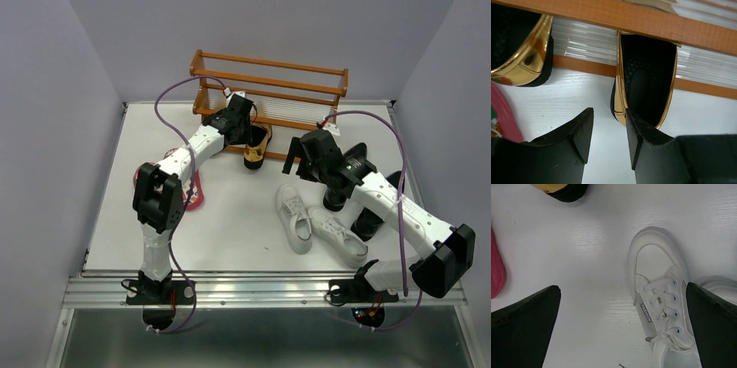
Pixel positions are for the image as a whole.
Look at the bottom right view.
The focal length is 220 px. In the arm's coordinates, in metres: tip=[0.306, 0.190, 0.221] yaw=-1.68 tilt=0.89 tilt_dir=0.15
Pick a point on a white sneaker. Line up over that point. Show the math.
White sneaker: at (660, 293)
Spot straight below the gripper: (660, 272)
Gap right in the image ≈ 0.001 m
Gap up in the image ≈ -0.026 m
Image right, in the arm's axes = (cos(yaw), sin(yaw)) = (cos(-1.68), sin(-1.68)) = (-0.109, -0.994)
Image up, in the arm's axes = (-sin(yaw), cos(yaw)) = (0.994, -0.109)
Move = gap right · image right + gap up · image up = 0.001 · (-0.109, -0.994) + (-0.026) · (0.994, -0.109) = (-0.026, 0.002) m
Goal = tip + move = (0.306, 0.190) + (-0.026, 0.002) = (0.280, 0.192) m
Length of the move = √((-0.026)² + 0.002²) = 0.026 m
Lined up already (within 0.02 m)? 0.026 ≥ 0.02, so no
